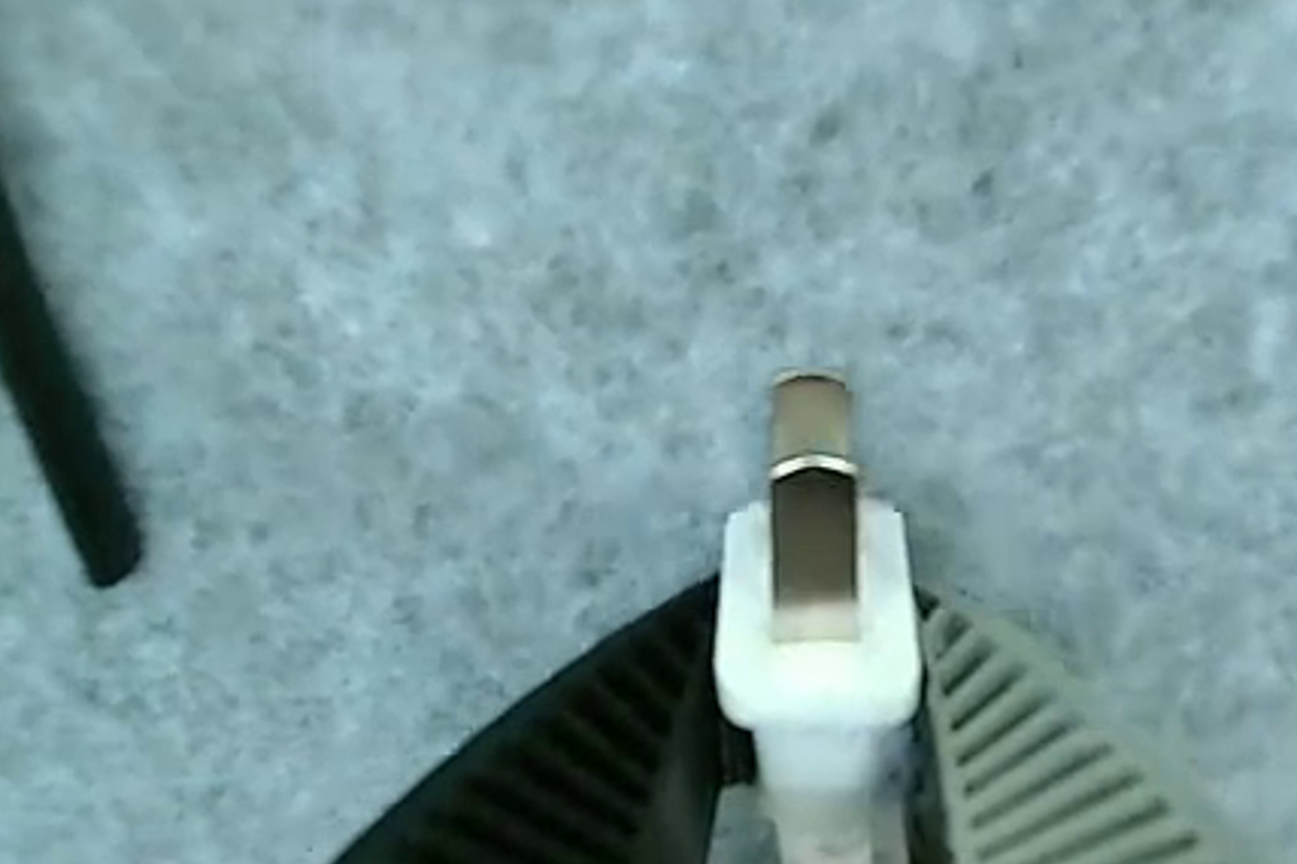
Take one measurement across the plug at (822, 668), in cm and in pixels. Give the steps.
Physical size ≈ 1.7 cm
Endpoints: (716, 668), (919, 668)
Apparent size = 919 − 716 = 203 px
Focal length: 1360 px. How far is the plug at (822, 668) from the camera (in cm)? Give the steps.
Depth = focal length × physical size ÷ apparent size = 1360 × 1.7 ÷ 203 = 11.4 cm
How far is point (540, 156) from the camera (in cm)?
13.5
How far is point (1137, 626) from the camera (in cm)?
15.6
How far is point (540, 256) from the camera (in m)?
0.139
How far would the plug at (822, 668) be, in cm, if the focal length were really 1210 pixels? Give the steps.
Depth = focal length × physical size ÷ apparent size = 1210 × 1.7 ÷ 203 = 10.1 cm
